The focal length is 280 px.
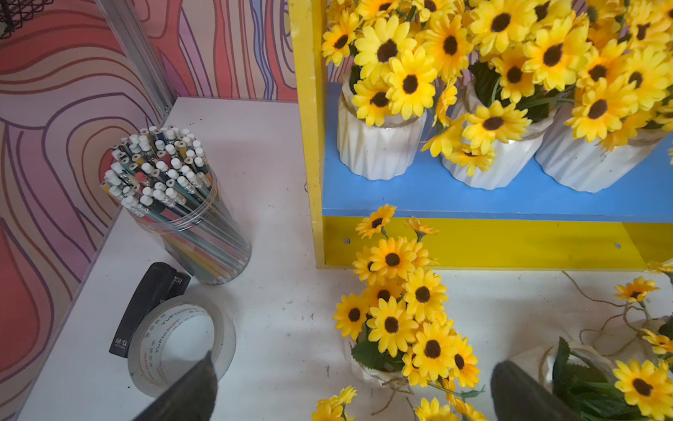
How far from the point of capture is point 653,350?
214 mm

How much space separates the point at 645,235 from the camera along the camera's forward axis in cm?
40.0

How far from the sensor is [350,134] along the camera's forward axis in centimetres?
27.4

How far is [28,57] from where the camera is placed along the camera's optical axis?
0.368 meters

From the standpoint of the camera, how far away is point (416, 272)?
8.49 inches

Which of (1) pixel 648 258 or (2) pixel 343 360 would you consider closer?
(2) pixel 343 360

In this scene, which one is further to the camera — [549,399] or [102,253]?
[102,253]

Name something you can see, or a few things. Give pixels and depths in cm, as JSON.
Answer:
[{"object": "small white ribbed sunflower pot", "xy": [392, 322], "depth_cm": 21.0}]

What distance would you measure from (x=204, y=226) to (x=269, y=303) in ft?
0.450

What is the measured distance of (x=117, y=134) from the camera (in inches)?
19.77

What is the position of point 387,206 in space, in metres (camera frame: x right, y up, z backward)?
(0.045, 0.003, -0.241)

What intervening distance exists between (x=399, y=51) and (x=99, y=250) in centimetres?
48.4

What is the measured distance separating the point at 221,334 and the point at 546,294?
1.428 feet

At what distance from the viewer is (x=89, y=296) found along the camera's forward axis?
38.3 cm

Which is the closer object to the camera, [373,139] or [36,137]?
[373,139]

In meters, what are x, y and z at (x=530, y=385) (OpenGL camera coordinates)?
(0.055, -0.046, -0.075)

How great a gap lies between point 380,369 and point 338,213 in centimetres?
14.6

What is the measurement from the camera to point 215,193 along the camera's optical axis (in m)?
0.298
